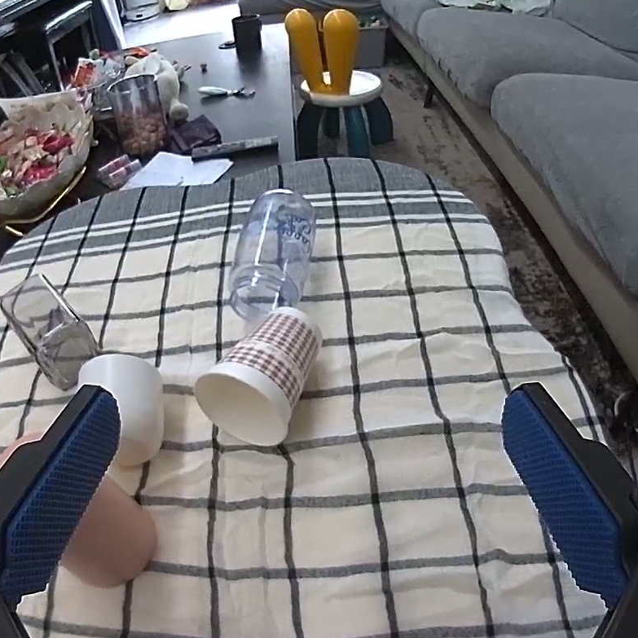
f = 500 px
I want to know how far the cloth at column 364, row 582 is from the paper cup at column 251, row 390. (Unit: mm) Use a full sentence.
The distance of the cloth at column 364, row 582 from the paper cup at column 251, row 390 is about 148 mm.
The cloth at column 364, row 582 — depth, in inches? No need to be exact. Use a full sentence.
The distance from the camera to the cloth at column 364, row 582 is 10 in.
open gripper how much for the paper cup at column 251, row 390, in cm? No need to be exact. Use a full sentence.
The paper cup at column 251, row 390 measures 6 cm across.
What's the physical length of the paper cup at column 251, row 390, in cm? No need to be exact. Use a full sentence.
The length of the paper cup at column 251, row 390 is about 10 cm.
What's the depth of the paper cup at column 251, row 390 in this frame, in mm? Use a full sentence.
From the viewpoint of this photo, the paper cup at column 251, row 390 is 321 mm away.
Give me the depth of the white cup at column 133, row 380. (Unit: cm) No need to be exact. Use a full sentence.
The z-distance from the camera to the white cup at column 133, row 380 is 34 cm.
